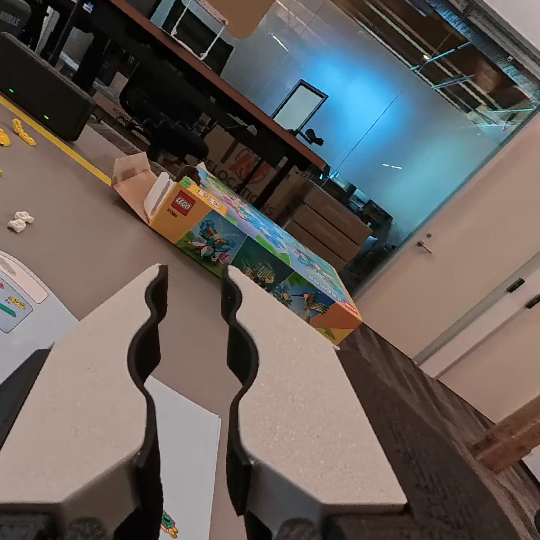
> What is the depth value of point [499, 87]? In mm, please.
roughly 3841 millimeters
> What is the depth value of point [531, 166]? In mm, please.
roughly 3983 millimeters
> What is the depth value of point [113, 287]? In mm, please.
roughly 297 millimeters
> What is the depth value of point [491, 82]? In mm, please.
roughly 3830 millimeters
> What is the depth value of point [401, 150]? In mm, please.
roughly 3965 millimeters
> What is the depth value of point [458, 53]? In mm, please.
roughly 3768 millimeters
